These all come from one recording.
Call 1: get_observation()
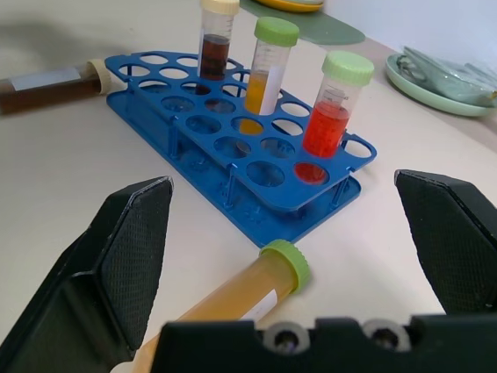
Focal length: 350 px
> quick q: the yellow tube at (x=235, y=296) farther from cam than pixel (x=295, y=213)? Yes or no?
no
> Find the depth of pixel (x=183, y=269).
223 mm
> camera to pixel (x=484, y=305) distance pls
65 mm
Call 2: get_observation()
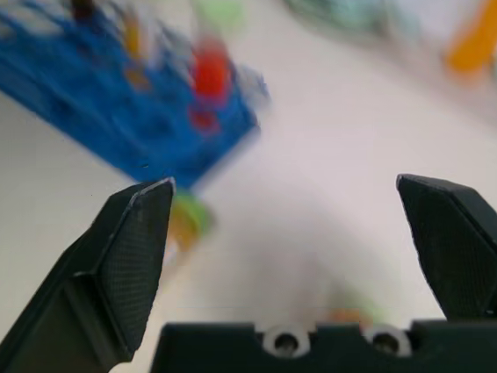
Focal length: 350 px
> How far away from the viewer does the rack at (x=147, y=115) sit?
266 mm
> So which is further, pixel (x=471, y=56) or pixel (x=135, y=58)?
pixel (x=471, y=56)
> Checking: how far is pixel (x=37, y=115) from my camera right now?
291 mm
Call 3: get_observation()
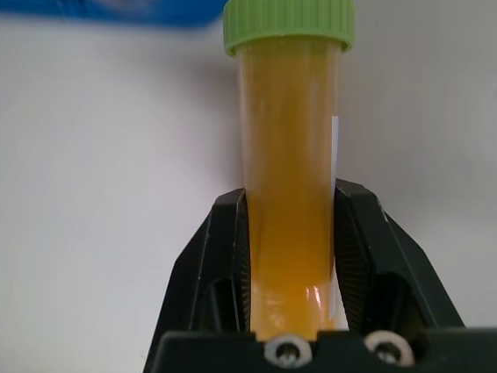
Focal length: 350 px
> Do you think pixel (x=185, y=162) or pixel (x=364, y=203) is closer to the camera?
pixel (x=364, y=203)
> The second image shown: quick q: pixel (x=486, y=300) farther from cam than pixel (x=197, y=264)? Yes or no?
no
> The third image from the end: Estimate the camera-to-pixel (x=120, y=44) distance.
452 mm
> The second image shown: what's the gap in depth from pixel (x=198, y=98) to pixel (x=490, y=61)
216 mm
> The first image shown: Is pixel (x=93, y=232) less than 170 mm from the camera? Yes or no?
yes
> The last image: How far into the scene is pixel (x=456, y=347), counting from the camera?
54 mm
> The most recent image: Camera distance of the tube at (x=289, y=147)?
83 mm
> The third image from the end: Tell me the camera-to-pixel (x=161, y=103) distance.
286 mm
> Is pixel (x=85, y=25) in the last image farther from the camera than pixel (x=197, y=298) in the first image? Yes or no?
no
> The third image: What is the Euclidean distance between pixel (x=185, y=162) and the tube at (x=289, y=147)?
49 mm
